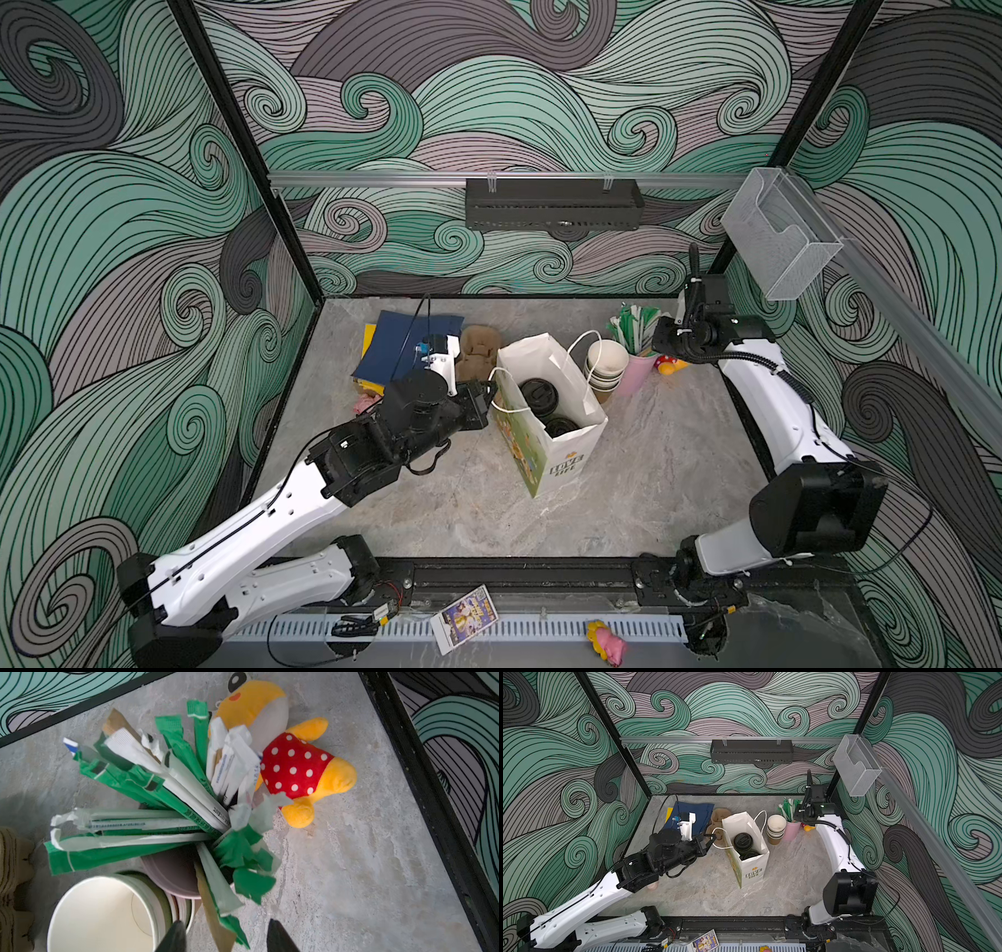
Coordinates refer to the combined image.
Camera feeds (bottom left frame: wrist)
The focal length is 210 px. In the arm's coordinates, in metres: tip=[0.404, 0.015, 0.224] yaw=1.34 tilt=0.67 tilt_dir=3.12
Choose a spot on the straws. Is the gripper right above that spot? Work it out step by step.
Straws: pixel (127, 822)
Where the gripper would land: (229, 917)
Gap right in the picture ≈ -0.076 m
Gap up in the picture ≈ 0.054 m
Picture right, in the arm's axes = (cos(yaw), sin(yaw)) = (cos(1.34), sin(1.34)) = (0.229, 0.973)
Picture up, in the arm's axes = (-sin(yaw), cos(yaw)) = (-0.973, 0.229)
Move = gap right × picture right + gap up × picture up = -0.076 × (0.229, 0.973) + 0.054 × (-0.973, 0.229) = (-0.070, -0.062) m
Target = tip + move = (0.404, 0.015) + (-0.070, -0.062) = (0.334, -0.047) m
Length of the move = √((-0.070)² + (-0.062)²) = 0.094 m
Lined up (within 0.02 m)? 0.094 ≥ 0.02, so no
